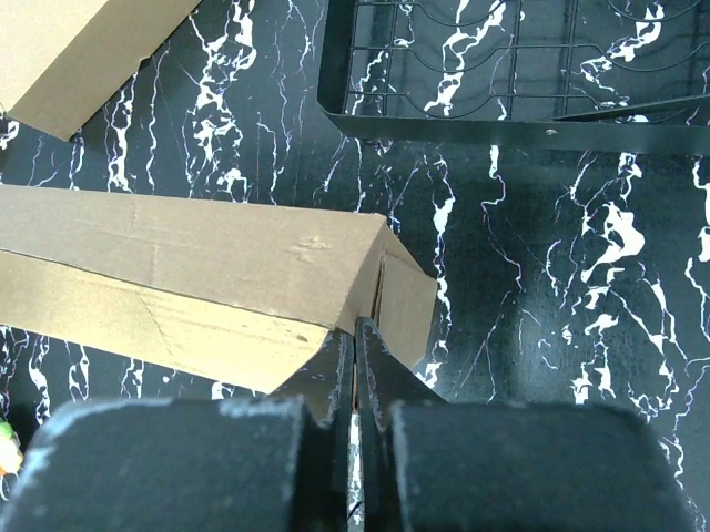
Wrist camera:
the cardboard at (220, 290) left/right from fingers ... 48 millimeters left.
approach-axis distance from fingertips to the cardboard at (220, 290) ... 13 millimeters.
